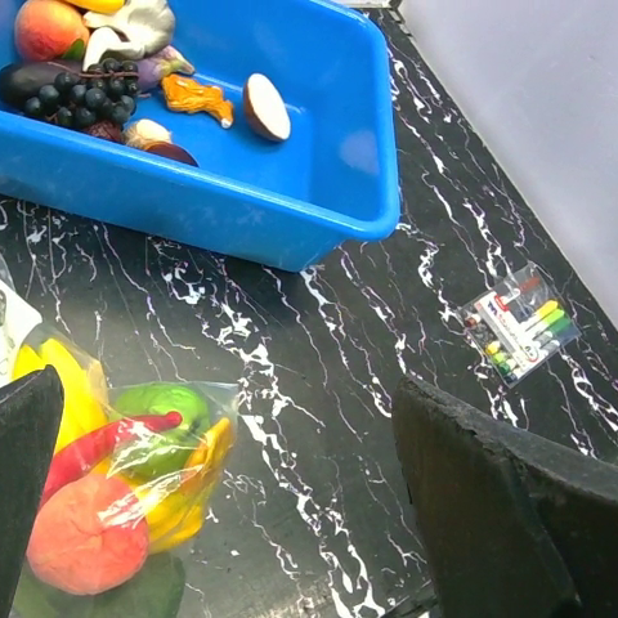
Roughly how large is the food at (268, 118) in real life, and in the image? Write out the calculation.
Actual size ≈ 7.5 cm
Opposite edges: (248, 78), (280, 141)
Size in the image = sqrt((280 - 248)^2 + (141 - 78)^2) = 71 px
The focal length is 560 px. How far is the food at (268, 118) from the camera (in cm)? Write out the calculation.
Distance = focal length * actual size / size in the image = 560 * 7.5 / 71 = 59.2 cm
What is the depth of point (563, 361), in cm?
65.2
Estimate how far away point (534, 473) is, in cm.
8.0
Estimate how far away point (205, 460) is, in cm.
33.5
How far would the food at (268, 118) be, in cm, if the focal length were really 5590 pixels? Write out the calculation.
Distance = focal length * actual size / size in the image = 5590 * 7.5 / 71 = 590.5 cm
